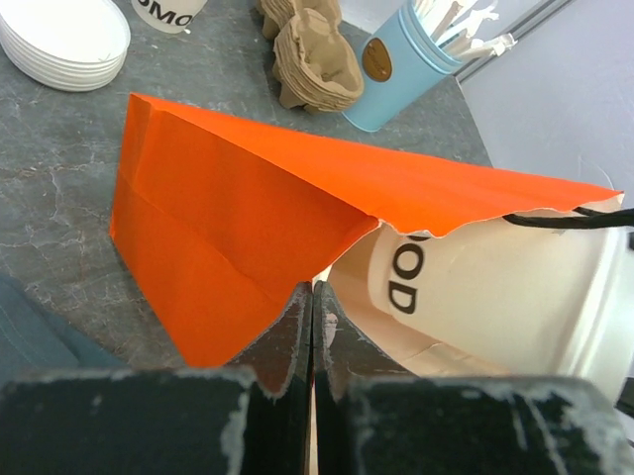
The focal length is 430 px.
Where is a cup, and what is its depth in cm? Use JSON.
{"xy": [403, 61], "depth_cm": 52.4}
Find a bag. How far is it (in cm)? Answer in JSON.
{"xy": [249, 200], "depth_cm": 18.4}
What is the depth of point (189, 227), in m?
0.225
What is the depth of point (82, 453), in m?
0.030
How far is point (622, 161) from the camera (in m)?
0.733
